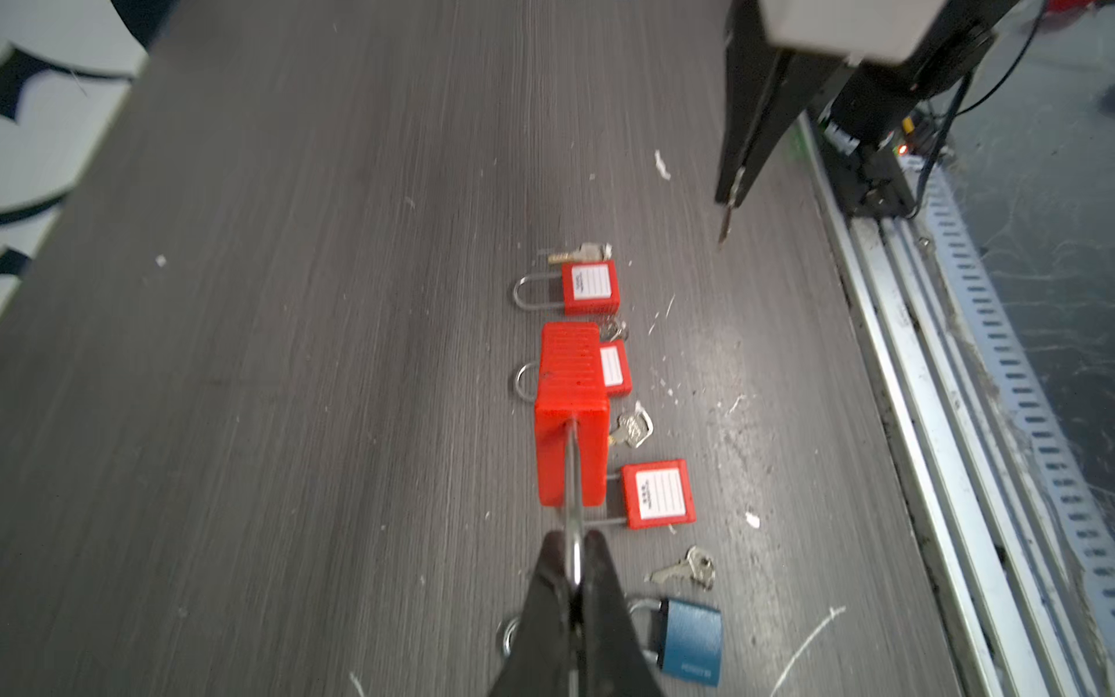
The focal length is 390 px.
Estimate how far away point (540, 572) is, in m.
0.078
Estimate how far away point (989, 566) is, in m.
0.270
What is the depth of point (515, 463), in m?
0.286
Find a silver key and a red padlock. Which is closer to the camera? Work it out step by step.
Silver key: at (636, 427), depth ~ 29.8 cm
Red padlock: at (571, 371), depth ~ 11.3 cm
Depths: 11.3 < 29.8
Closer: red padlock
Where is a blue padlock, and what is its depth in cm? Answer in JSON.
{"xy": [687, 659], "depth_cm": 23.4}
